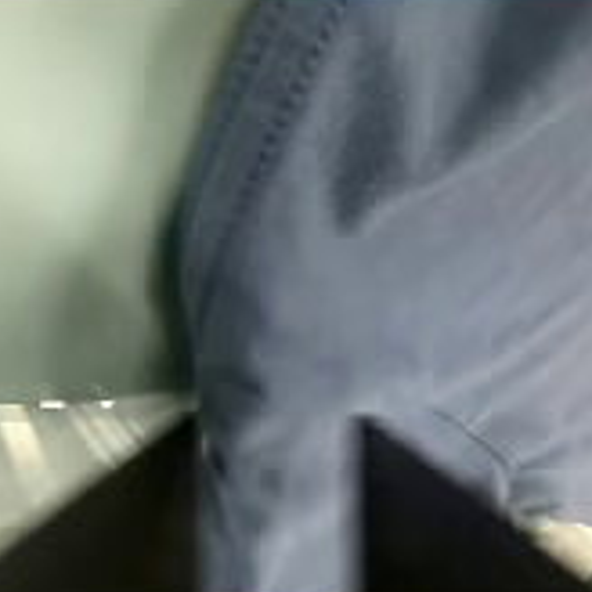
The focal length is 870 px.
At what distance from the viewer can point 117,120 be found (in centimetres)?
13.0

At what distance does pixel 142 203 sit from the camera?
0.471 feet

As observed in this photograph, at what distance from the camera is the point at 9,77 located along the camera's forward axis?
0.377 ft

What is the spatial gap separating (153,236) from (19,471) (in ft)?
0.178

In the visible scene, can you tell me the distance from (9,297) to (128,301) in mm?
24

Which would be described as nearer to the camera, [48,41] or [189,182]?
[48,41]

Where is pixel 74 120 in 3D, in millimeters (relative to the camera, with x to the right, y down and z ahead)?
(-32, -25, 125)

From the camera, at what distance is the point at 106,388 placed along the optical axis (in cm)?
16.6

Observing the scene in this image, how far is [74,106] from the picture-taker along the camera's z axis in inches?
4.88

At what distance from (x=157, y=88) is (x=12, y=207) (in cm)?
2.8

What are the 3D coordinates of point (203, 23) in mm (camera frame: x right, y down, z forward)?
(-14, -40, 129)

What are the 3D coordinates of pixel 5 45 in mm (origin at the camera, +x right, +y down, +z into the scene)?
(-37, -32, 112)

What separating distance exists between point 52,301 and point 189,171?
0.103 ft

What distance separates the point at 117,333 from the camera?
0.521 feet

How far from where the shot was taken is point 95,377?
0.162 meters

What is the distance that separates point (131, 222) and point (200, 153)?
16 mm

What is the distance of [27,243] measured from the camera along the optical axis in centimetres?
13.4

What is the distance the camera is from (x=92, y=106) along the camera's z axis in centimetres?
12.6
